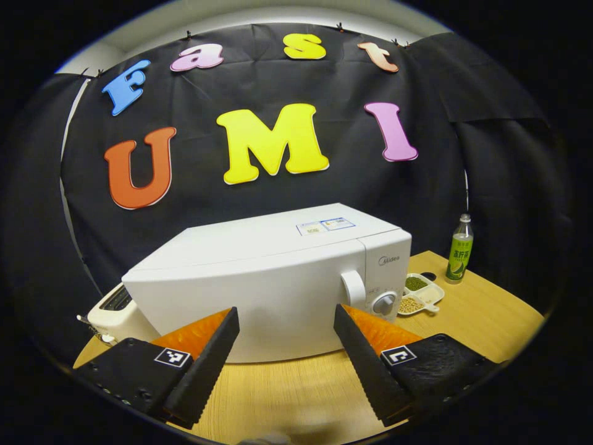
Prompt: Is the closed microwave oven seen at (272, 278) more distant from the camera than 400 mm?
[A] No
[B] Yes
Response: [A] No

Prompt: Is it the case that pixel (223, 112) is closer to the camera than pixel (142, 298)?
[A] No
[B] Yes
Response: [A] No

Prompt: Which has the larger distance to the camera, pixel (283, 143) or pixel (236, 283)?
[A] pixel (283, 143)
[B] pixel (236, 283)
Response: [A] pixel (283, 143)

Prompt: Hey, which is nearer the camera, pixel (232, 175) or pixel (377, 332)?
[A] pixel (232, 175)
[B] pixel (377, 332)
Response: [B] pixel (377, 332)

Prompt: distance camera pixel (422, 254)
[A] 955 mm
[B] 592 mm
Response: [B] 592 mm

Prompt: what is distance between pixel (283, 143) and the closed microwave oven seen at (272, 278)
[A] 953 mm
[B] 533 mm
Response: [B] 533 mm

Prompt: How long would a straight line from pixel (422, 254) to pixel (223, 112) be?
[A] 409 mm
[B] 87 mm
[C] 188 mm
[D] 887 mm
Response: [D] 887 mm

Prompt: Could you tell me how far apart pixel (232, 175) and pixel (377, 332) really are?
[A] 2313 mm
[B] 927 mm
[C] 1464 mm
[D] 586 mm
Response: [D] 586 mm

